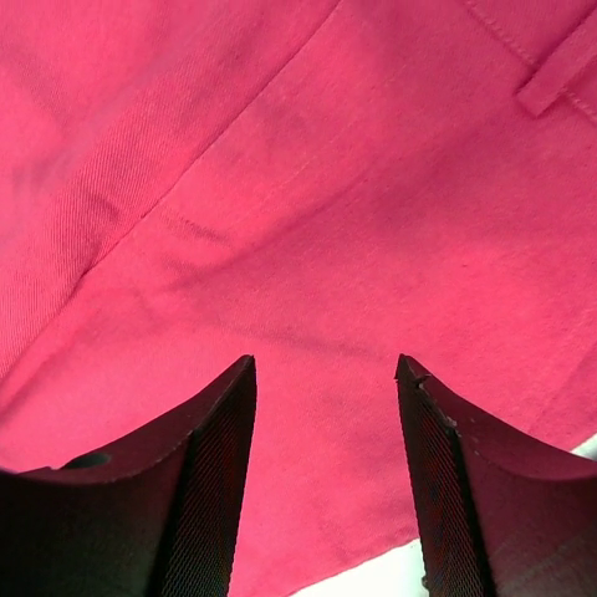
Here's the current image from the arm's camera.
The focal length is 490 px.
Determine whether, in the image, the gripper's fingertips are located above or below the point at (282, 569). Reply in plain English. In the image, the gripper's fingertips are above the point at (282, 569).
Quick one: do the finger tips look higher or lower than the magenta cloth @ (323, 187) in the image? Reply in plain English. The finger tips are lower in the image.
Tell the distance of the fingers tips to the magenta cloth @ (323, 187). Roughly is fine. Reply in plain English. The separation between the fingertips and the magenta cloth @ (323, 187) measures 10 cm.
